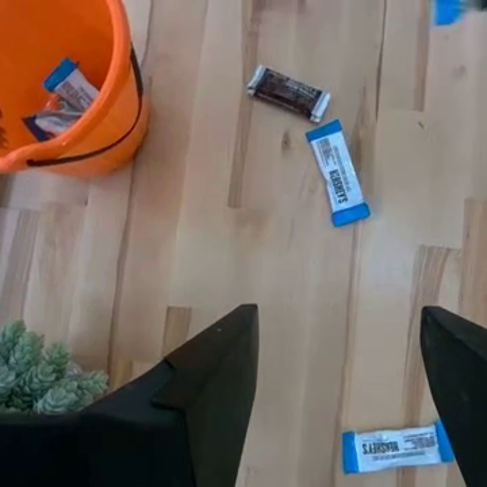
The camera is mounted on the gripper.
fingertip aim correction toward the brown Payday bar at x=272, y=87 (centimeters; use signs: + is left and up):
(4, 6)
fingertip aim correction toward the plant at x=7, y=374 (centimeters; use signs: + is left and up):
(21, -12)
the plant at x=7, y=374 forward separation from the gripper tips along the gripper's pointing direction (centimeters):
15
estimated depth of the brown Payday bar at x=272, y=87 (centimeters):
42
